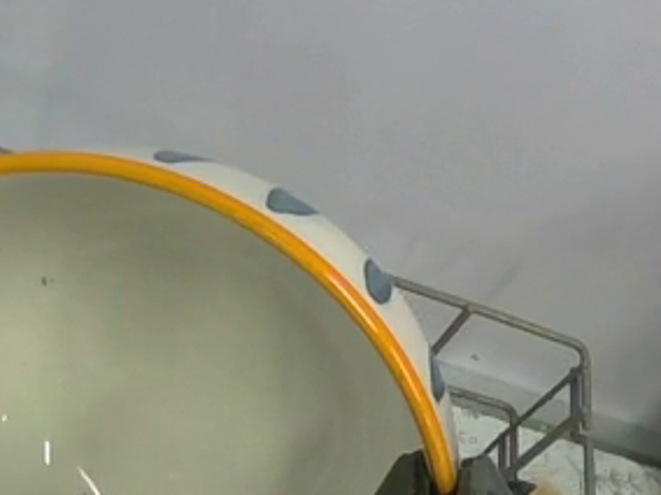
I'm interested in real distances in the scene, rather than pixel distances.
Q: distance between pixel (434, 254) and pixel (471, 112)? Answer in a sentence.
Between pixel (434, 254) and pixel (471, 112), the distance is 10.4 cm.
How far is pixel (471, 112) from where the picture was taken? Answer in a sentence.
From the lens, pixel (471, 112) is about 43.8 cm away.
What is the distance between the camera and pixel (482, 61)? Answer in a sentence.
The estimated depth of pixel (482, 61) from the camera is 41.5 cm.
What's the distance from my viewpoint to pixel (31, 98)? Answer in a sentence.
Measured from the camera, pixel (31, 98) is 47.3 cm away.
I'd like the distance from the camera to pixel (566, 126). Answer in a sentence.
The depth of pixel (566, 126) is 43.5 cm.
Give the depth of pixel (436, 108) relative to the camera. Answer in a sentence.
The photo places pixel (436, 108) at a depth of 44.0 cm.
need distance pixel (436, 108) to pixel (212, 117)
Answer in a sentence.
Pixel (212, 117) lies at a distance from pixel (436, 108) of about 11.0 cm.
